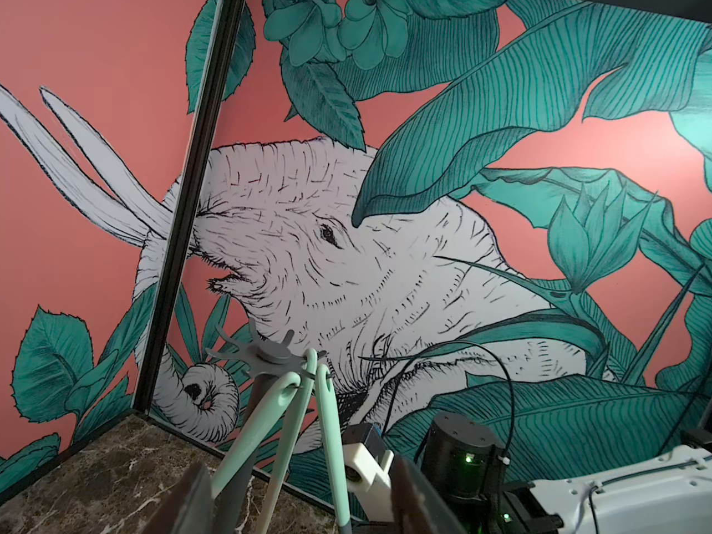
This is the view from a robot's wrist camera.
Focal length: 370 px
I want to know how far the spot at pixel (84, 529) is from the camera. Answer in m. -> Somewhere near 0.488 meters.
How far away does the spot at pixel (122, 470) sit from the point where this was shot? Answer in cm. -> Approximately 60.7 centimeters.
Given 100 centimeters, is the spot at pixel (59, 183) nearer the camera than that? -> yep
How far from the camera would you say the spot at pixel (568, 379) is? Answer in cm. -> I'd estimate 74.3 centimeters.
